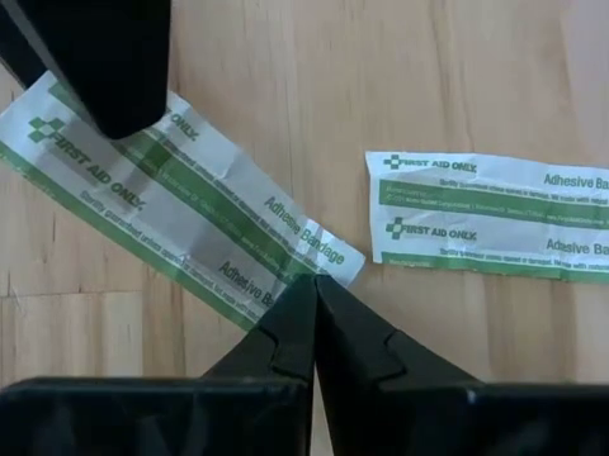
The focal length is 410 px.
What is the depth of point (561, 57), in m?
0.13
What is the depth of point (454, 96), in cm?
12.6
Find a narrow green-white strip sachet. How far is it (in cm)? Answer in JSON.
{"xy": [490, 214], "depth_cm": 12.2}
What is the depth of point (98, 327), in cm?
12.2
